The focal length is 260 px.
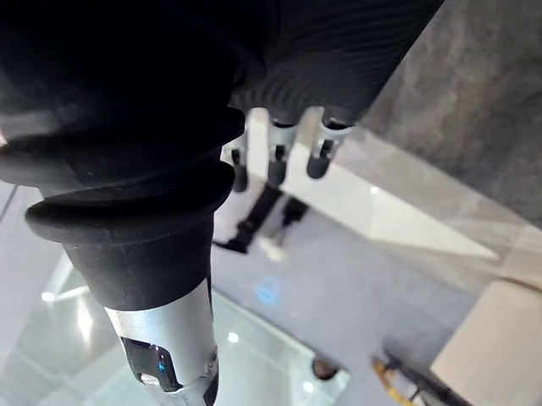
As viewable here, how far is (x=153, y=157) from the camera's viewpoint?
0.165 ft

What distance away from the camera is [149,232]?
0.192 ft

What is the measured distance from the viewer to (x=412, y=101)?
0.171 m

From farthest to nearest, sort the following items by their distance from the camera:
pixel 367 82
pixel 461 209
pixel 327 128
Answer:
pixel 461 209 → pixel 327 128 → pixel 367 82

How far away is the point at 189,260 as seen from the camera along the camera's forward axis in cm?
7.4

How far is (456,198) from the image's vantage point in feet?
0.656

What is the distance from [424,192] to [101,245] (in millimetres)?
250

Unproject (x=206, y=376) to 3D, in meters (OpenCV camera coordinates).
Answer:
(-0.021, 0.060, 0.095)

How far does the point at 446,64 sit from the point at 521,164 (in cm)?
8.3

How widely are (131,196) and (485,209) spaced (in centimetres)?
23.4

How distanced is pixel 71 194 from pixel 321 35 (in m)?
0.074

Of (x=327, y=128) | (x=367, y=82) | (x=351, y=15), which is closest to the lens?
(x=351, y=15)

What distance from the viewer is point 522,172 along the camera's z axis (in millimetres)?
168

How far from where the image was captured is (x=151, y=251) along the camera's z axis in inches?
2.58

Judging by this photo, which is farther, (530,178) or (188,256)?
(530,178)

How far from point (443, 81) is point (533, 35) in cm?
7.0

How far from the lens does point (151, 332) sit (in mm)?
76

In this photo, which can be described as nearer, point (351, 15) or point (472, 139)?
point (351, 15)

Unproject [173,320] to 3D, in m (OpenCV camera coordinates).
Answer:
(-0.027, 0.033, 0.078)

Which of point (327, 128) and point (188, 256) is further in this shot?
point (327, 128)

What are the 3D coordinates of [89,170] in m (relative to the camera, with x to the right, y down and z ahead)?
(-0.033, -0.008, 0.048)

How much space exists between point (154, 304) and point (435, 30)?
0.227m

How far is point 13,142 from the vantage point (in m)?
0.045
